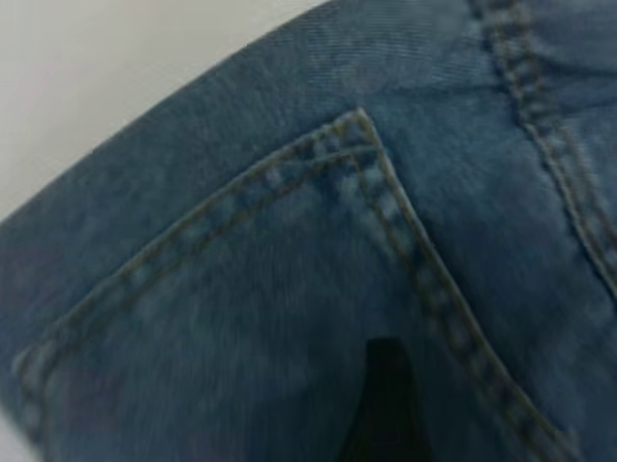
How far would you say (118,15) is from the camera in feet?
0.887

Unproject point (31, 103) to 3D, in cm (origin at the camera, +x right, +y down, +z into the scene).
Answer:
(-12.4, -5.9, 26.1)

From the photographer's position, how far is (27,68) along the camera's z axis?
0.867 feet

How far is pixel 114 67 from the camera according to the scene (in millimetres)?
265

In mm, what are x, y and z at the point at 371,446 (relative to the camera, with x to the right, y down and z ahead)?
(8, 30, 84)

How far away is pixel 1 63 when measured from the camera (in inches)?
10.41

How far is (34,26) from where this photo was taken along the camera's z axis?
10.58 inches

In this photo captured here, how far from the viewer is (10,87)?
262 millimetres

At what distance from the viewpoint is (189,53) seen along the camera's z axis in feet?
0.868

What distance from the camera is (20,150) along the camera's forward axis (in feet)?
0.834

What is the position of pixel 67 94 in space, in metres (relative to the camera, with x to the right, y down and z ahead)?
(-0.109, -0.063, 0.262)

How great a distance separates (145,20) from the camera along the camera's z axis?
0.270 m
